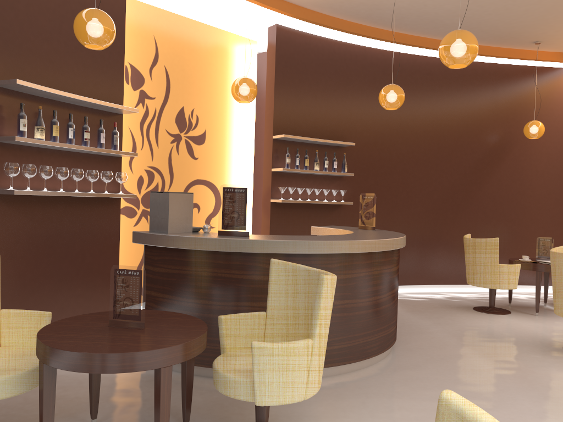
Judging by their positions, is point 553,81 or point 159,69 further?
point 553,81

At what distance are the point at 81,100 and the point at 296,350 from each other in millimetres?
3198

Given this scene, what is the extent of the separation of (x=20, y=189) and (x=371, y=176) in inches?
196

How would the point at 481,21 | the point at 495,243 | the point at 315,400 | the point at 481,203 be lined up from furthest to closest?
the point at 481,203 > the point at 481,21 > the point at 495,243 > the point at 315,400

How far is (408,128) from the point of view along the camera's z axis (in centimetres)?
777

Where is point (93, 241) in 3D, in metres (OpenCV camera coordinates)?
(-1.87, 0.30, 4.85)

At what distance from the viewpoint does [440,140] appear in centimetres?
794

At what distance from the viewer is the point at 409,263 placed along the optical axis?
25.8ft

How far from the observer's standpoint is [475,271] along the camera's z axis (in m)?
6.44

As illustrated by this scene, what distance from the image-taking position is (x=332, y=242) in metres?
3.78

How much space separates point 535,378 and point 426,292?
387cm

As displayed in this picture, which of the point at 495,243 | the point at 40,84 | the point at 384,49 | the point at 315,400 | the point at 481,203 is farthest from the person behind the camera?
the point at 481,203

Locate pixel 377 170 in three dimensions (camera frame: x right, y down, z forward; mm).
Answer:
(1496, -639, 7605)

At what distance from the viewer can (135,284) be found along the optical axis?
2.65 meters

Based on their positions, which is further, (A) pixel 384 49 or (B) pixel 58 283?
(A) pixel 384 49

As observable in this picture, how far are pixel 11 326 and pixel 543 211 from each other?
8.09 meters

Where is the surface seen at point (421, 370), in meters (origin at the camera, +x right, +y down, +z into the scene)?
(1.19, 1.35, 4.14)

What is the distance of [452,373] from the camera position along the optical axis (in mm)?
4079

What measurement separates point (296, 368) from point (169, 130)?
15.0ft

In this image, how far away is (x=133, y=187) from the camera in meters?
6.05

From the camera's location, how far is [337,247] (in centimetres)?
380

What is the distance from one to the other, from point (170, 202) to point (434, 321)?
3627mm

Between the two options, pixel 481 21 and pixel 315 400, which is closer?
pixel 315 400
